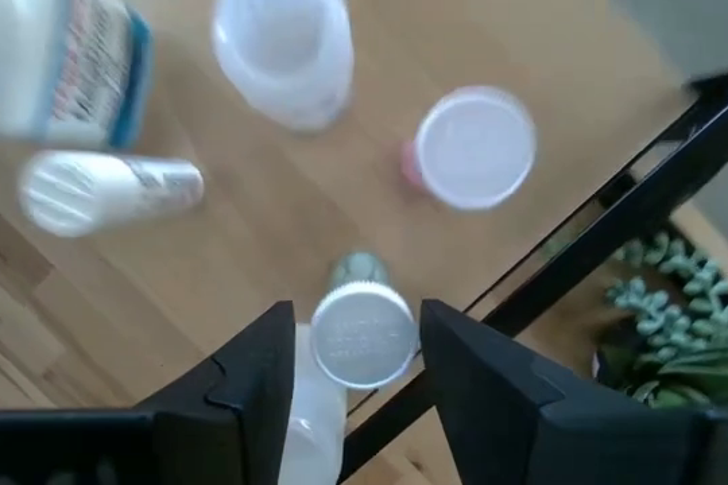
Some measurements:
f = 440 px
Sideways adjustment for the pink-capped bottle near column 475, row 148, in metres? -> 0.024 metres to the right
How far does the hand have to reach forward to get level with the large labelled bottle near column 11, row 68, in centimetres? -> 0.8 centimetres
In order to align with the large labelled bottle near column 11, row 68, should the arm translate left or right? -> left
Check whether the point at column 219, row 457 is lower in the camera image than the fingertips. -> yes
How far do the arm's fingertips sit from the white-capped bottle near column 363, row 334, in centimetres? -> 0.5 centimetres
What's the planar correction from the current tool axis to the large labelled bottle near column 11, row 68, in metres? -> 0.080 metres to the left and 0.058 metres up
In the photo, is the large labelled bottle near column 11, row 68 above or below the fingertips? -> above
